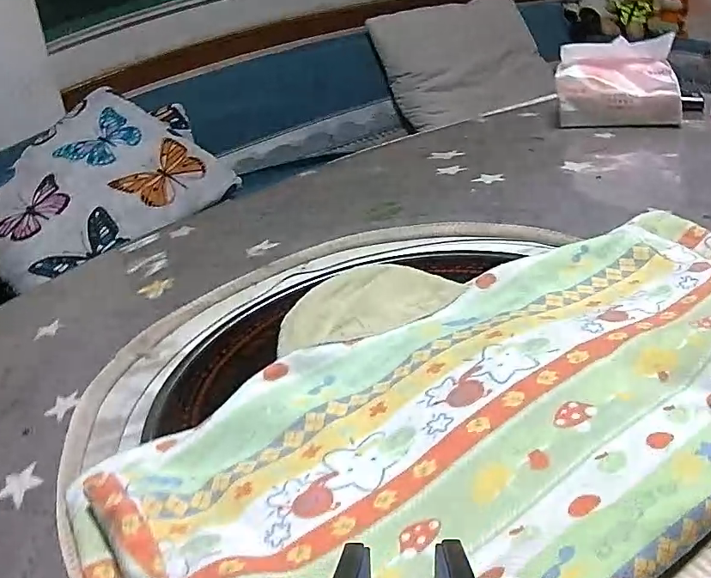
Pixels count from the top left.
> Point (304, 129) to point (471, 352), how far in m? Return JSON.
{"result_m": 1.76}
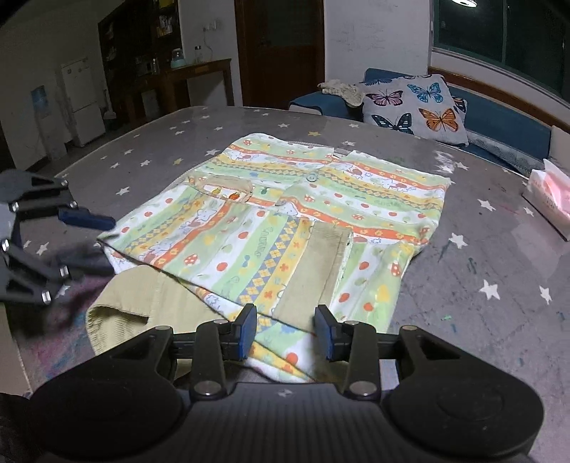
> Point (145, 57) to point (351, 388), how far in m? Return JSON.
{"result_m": 4.17}
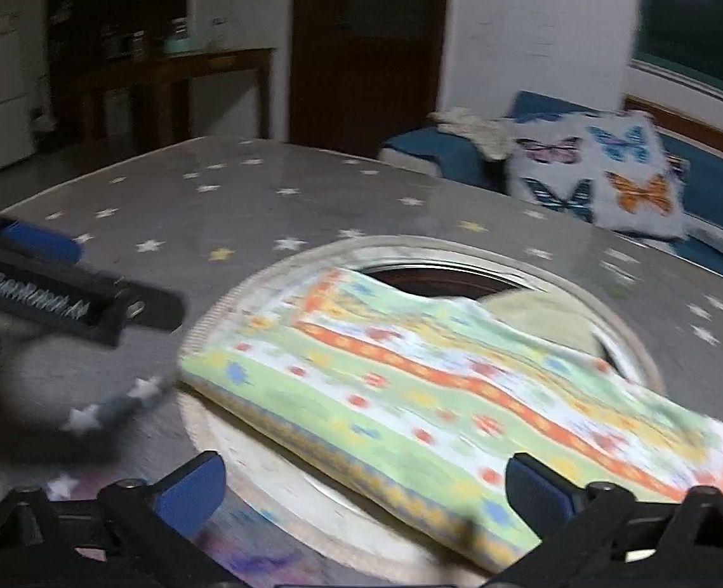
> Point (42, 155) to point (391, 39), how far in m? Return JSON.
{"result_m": 3.30}
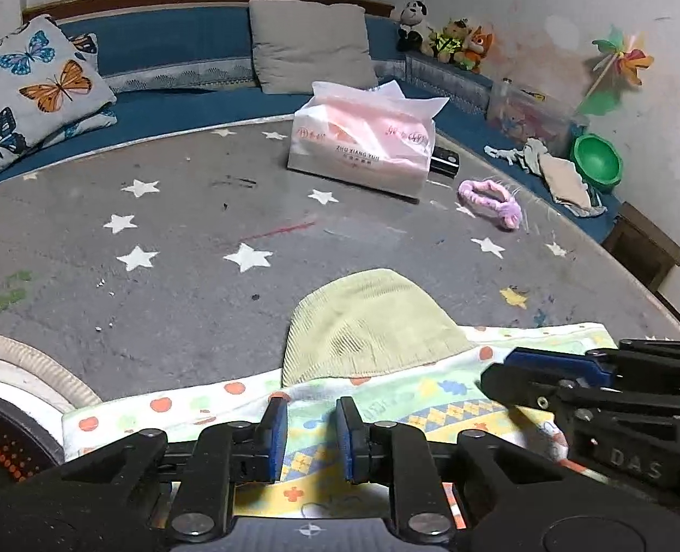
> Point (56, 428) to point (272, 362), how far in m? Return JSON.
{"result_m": 0.11}
